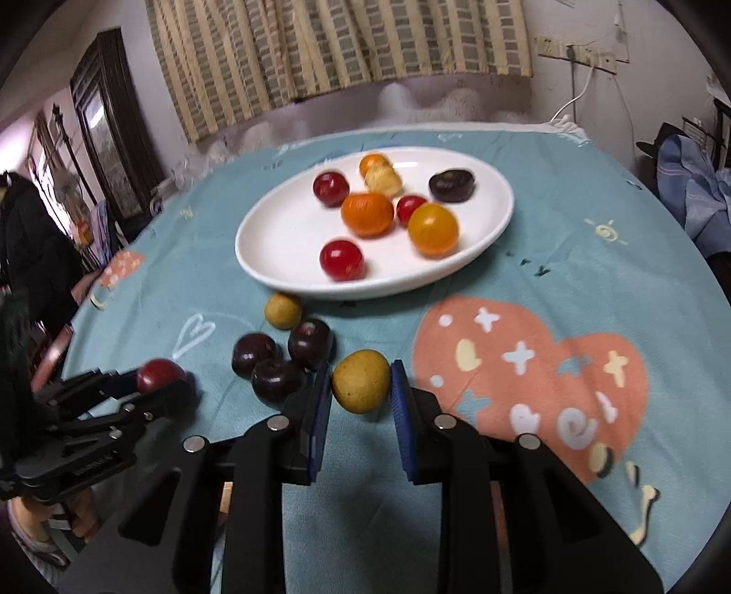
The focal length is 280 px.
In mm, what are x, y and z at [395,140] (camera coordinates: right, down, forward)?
(59, -277, 435)

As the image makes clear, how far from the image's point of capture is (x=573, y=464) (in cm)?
8.4

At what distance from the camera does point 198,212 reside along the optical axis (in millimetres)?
421

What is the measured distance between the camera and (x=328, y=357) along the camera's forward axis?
16.3 centimetres

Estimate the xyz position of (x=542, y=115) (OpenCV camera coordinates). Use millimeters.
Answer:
(647, -654, 690)

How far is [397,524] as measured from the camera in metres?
0.093

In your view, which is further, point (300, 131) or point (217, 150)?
point (217, 150)

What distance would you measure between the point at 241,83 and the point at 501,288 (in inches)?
49.33

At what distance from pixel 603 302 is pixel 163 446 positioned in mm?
316

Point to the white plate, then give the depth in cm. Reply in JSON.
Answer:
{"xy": [283, 238], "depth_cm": 27.2}

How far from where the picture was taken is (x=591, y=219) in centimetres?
18.7

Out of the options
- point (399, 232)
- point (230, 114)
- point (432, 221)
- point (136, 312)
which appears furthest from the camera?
point (230, 114)

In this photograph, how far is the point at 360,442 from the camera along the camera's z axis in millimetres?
126

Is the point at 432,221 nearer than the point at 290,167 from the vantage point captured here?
Yes

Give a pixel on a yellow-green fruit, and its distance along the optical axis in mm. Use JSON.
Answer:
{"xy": [361, 387], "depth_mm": 109}

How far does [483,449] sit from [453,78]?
1069mm

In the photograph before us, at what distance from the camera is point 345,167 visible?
1.077ft

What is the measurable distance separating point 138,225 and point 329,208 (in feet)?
5.744

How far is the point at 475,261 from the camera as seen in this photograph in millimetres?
196
